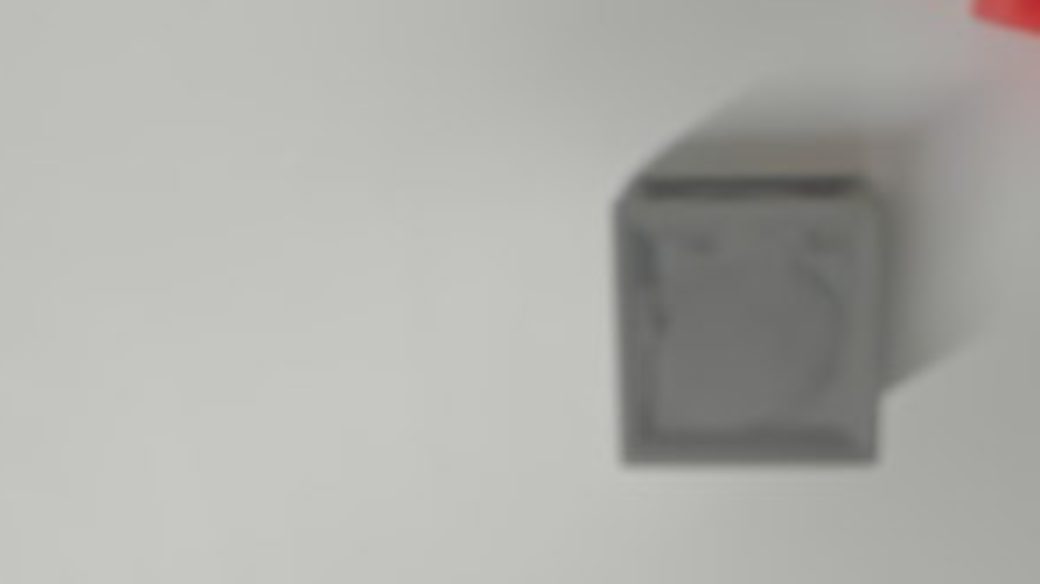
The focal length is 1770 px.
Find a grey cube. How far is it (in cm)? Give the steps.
Position in the image: (754, 285)
Edges: (621, 319), (884, 319)
Size in pixels = 884 - 621 = 263 px
Actual size ≈ 5.3 cm
Distance = focal length × actual size / size in pixels = 1770 × 5.3 / 263 = 35.7 cm
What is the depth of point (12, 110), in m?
0.398
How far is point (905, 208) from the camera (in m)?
0.402
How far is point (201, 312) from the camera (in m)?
0.411
